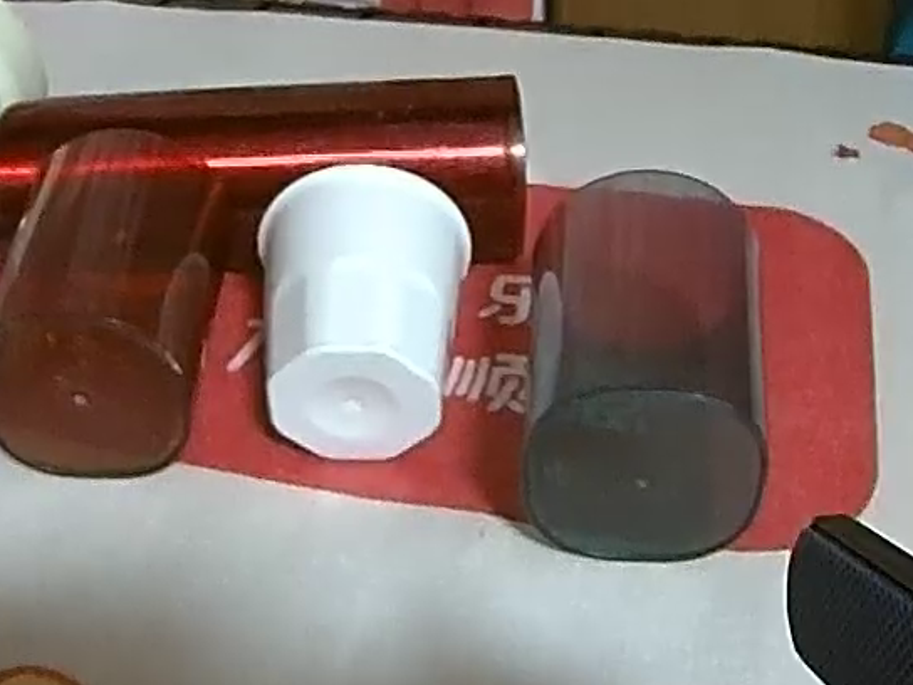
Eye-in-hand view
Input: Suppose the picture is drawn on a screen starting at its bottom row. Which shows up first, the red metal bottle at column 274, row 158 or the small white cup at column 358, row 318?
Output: the small white cup
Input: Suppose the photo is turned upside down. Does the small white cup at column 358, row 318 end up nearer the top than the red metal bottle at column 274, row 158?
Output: yes
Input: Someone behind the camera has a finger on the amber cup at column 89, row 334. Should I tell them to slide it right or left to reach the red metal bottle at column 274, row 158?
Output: right
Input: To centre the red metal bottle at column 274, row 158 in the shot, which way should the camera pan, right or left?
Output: left
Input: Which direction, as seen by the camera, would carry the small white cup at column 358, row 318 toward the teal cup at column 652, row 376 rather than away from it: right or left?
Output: right
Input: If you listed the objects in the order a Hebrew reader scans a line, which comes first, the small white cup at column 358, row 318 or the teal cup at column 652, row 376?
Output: the teal cup
